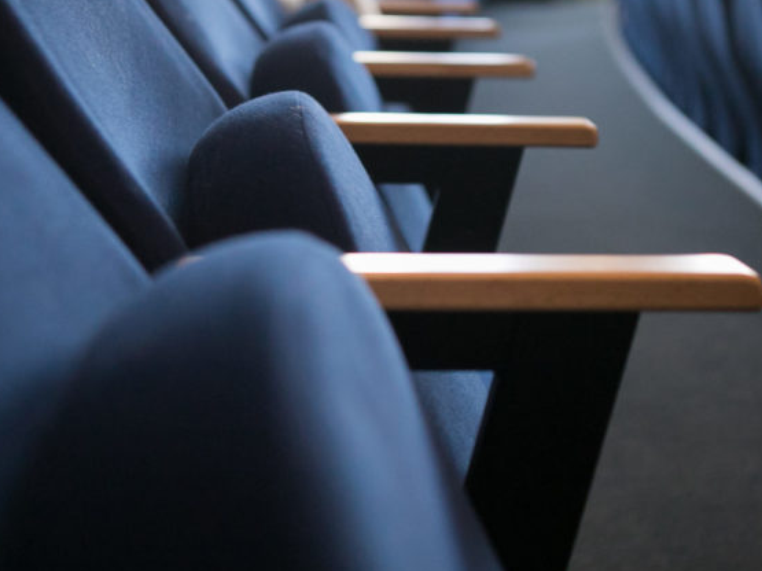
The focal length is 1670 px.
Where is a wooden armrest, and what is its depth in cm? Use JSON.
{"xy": [556, 283], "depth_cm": 115.7}
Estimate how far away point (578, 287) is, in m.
1.156
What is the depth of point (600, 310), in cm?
116.5
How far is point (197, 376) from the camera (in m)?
0.899
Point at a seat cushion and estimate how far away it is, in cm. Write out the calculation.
Position in the image: (283, 179)
Endpoints: (190, 155), (383, 203)
Span in the image = sqrt((383 - 190)^2 + (203 - 155)^2) = 199 px
Real span: about 16.4 cm
Depth = focal length * real span / span in the image = 1670 * 16.4 / 199 = 137.6 cm
